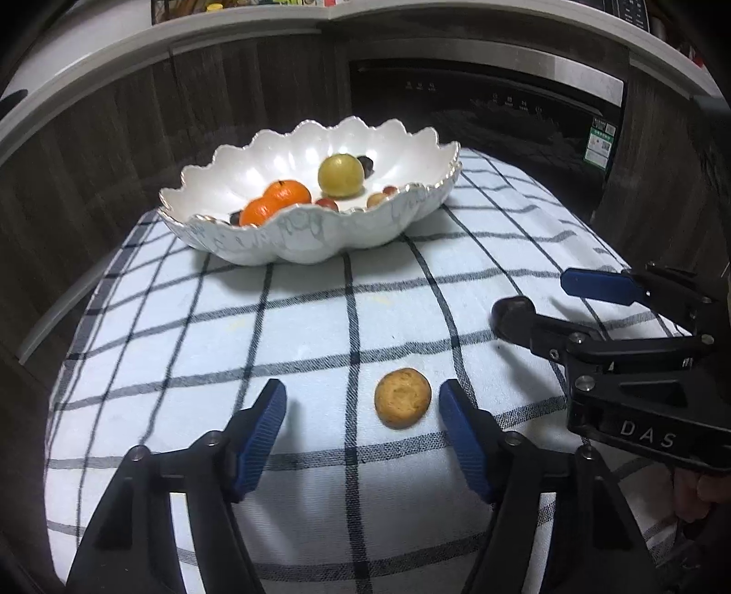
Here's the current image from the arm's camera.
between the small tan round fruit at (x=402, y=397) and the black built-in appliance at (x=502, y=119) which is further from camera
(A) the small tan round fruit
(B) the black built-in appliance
(B)
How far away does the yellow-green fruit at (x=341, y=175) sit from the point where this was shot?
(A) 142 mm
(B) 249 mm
(B)
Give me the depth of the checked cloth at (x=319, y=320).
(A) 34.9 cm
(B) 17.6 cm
(B)
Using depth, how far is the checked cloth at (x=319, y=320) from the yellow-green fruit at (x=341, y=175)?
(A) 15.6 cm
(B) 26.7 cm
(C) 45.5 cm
(A)
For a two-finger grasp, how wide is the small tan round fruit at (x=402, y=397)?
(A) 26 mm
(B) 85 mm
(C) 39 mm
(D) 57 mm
(A)
